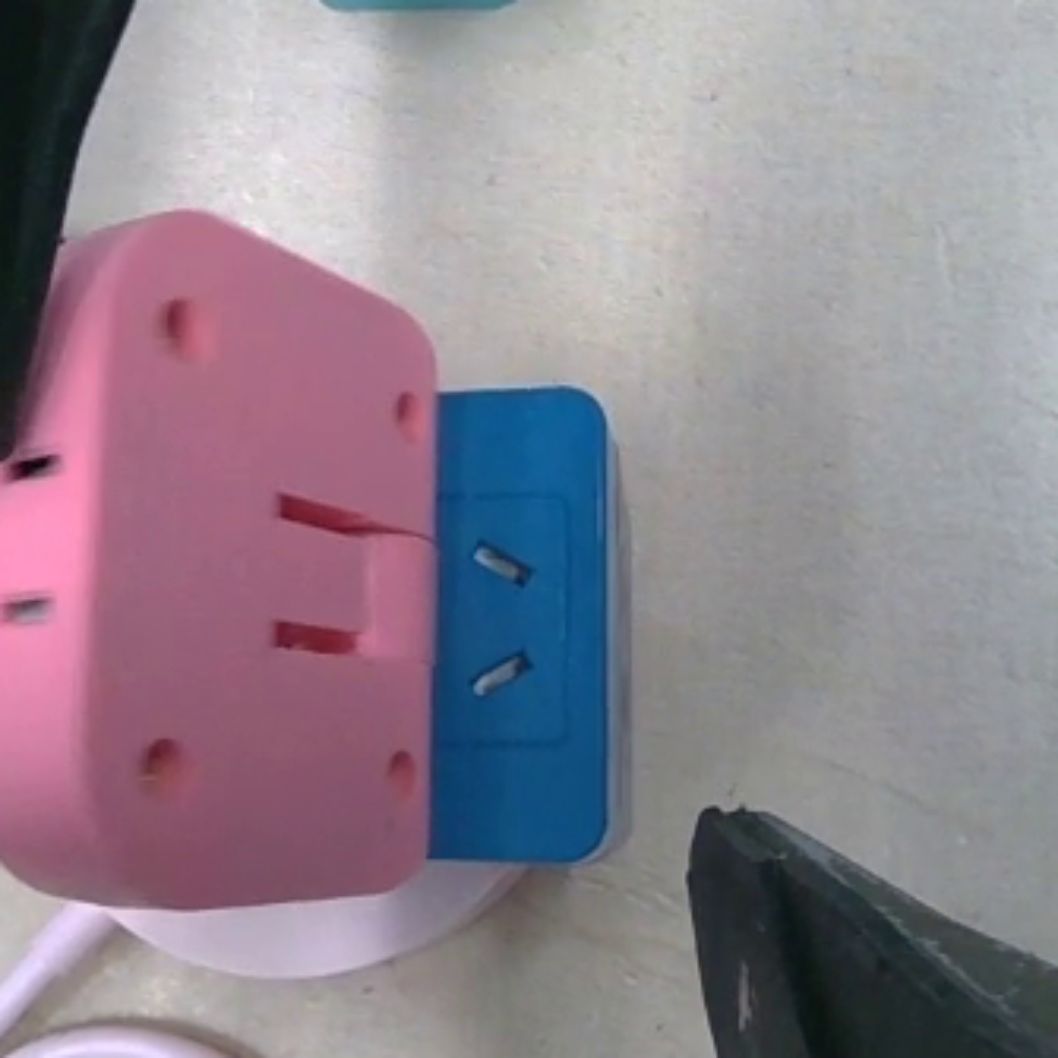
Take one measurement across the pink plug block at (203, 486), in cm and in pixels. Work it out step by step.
Actual size ≈ 6.4 cm
Endpoints: (191, 909), (212, 218)
Apparent size = √((212 − 191)² + (909 − 218)²) = 691 px
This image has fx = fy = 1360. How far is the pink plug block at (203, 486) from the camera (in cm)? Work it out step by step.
Distance from the camera = focal length × actual size / apparent size = 1360 × 6.4 / 691 = 12.6 cm
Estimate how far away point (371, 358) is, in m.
0.145
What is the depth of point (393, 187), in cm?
27.4
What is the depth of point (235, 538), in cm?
12.9
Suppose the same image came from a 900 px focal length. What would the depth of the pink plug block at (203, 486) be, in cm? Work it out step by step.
Distance from the camera = focal length × actual size / apparent size = 900 × 6.4 / 691 = 8.3 cm
